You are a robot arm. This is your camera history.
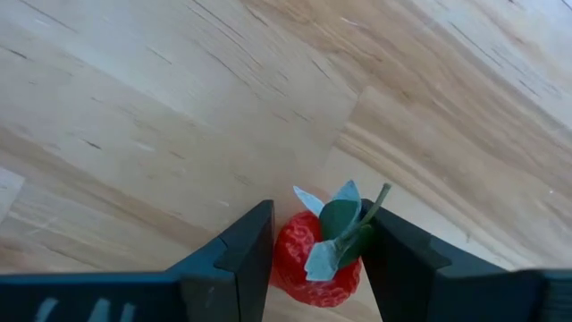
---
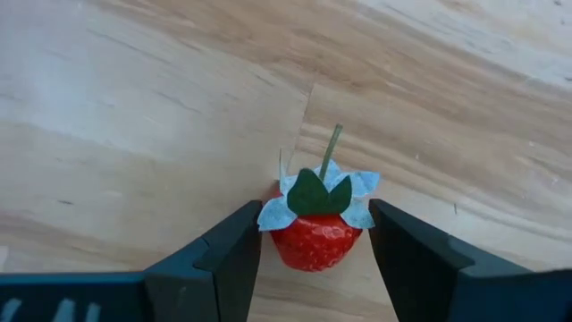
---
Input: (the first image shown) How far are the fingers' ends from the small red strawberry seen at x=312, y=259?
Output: 0.8 inches.
